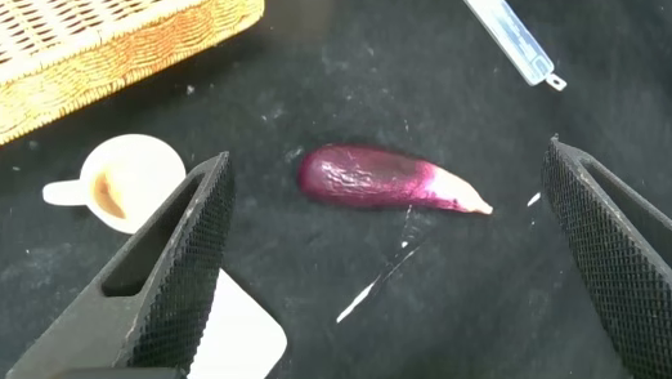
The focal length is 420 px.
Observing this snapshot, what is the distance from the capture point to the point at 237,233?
292mm

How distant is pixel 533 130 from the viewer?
16.19 inches

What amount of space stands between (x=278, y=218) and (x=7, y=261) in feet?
0.524

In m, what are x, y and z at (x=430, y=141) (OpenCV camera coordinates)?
(0.084, -0.043, 0.365)

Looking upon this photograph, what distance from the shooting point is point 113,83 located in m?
0.279

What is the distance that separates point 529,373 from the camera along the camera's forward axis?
341 mm

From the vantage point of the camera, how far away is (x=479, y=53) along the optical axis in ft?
1.349

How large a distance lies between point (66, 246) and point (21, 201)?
3.8 cm

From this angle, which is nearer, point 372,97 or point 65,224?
point 65,224

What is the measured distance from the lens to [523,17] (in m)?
0.445

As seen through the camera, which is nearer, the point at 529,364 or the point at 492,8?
the point at 529,364

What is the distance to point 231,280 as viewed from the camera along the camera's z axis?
271 mm

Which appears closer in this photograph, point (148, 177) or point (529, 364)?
point (148, 177)

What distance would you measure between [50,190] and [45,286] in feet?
0.191

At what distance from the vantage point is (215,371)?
0.825 feet

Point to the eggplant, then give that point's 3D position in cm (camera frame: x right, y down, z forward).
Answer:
[389, 179], at (4.0, -0.7, 30.5)

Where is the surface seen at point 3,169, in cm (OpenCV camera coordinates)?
(-20.0, -1.2, 25.7)

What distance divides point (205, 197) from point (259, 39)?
267 millimetres
